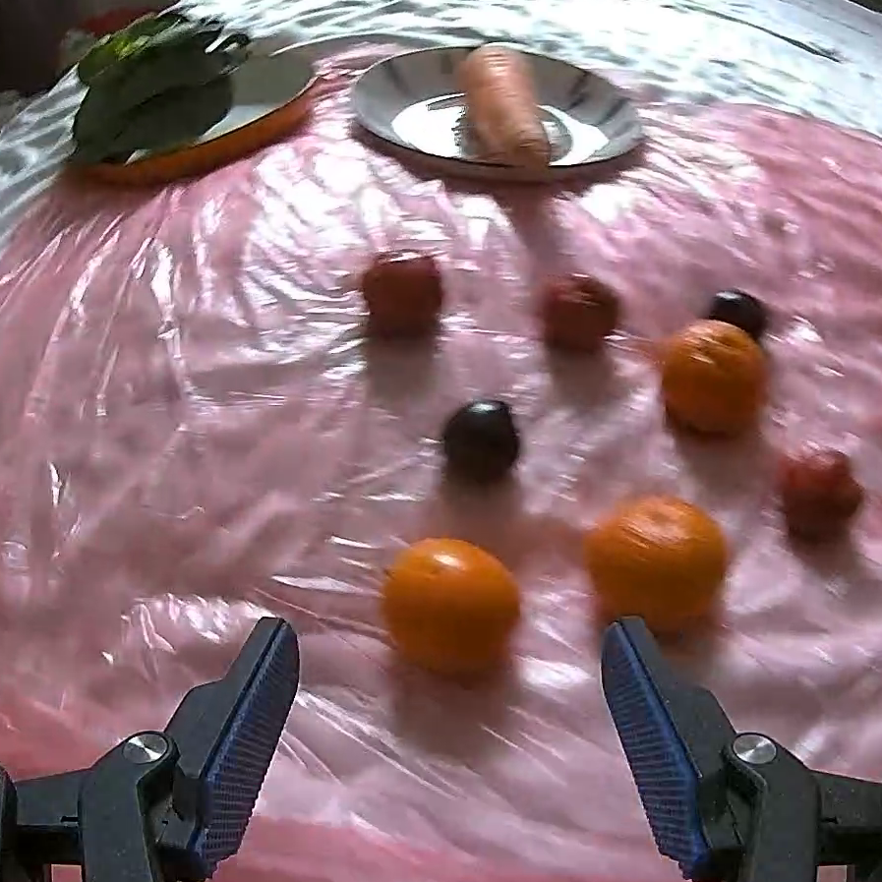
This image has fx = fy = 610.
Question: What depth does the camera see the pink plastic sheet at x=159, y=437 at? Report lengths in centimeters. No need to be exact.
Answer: 20 cm

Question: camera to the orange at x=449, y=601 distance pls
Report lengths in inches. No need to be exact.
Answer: 7 in

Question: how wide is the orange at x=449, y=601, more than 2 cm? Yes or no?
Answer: yes

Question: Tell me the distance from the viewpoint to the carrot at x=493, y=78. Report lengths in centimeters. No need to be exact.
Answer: 31 cm

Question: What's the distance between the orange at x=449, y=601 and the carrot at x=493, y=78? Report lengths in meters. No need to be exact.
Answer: 0.32 m

